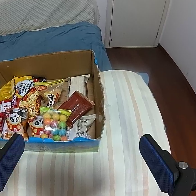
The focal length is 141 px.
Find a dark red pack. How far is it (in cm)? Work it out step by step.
Pixel: (80, 106)
Endpoints: (66, 100), (82, 116)
Apparent span = sqrt((82 - 66)^2 + (116 - 100)^2) = 23 px
Real span ≈ 5.8 cm
Depth = focal length * real span / apparent span = 141 * 5.8 / 23 = 35.6 cm
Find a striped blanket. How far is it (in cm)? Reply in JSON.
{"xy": [128, 122], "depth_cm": 35.2}
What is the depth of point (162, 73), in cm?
156.9
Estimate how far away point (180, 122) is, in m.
1.15
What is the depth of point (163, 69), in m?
1.61
